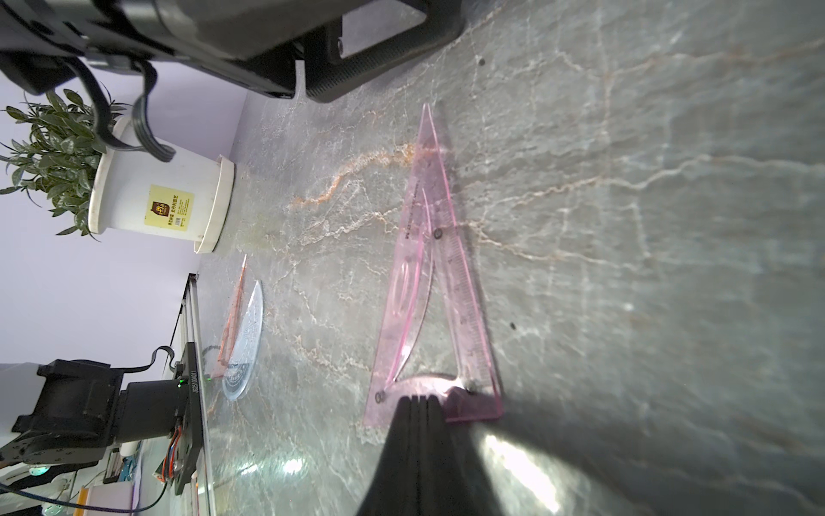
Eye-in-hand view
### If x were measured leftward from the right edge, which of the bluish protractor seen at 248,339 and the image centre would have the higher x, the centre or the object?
The object

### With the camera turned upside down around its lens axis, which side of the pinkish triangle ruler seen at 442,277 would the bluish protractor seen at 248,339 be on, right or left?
Right

